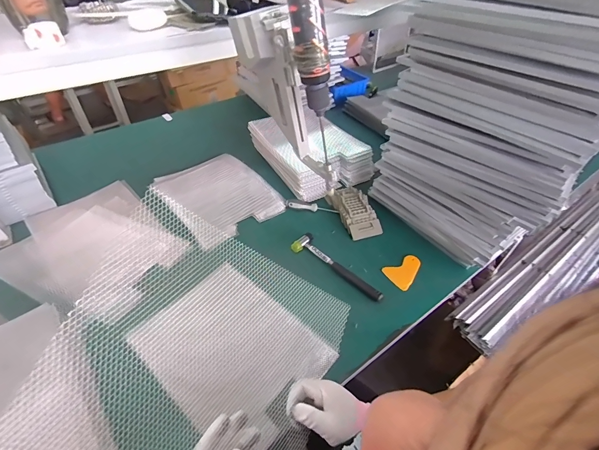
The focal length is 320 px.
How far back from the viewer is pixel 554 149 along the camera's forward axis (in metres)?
0.482

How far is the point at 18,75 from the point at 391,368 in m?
1.360

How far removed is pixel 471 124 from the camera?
556mm

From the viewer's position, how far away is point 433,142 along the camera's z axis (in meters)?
0.630

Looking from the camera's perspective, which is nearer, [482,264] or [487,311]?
[482,264]

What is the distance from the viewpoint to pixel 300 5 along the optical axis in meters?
0.309

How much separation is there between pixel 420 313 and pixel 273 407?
1.281 ft

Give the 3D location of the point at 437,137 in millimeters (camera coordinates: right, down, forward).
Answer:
(270, -171, 620)

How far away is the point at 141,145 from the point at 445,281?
3.931ft

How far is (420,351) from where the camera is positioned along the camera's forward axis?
1.220 m

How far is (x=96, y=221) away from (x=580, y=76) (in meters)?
1.019

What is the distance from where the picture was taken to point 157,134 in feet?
4.134

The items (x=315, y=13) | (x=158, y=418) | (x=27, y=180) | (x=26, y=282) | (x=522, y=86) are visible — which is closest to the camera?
(x=315, y=13)

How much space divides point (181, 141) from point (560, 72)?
120.3 cm

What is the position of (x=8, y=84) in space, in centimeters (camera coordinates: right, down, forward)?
(-39.1, -18.9, 42.4)

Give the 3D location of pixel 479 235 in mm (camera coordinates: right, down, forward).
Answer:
(395, 23, 693)

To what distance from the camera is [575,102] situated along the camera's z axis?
1.452 feet

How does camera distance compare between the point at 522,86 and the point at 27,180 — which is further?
the point at 27,180

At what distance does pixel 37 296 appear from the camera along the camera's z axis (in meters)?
0.658

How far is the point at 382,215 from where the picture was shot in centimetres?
85.4

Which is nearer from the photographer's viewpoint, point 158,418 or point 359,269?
point 158,418

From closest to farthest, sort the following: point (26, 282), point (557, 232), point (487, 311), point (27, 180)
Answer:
point (26, 282) → point (27, 180) → point (487, 311) → point (557, 232)

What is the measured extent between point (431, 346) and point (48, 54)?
1.338m
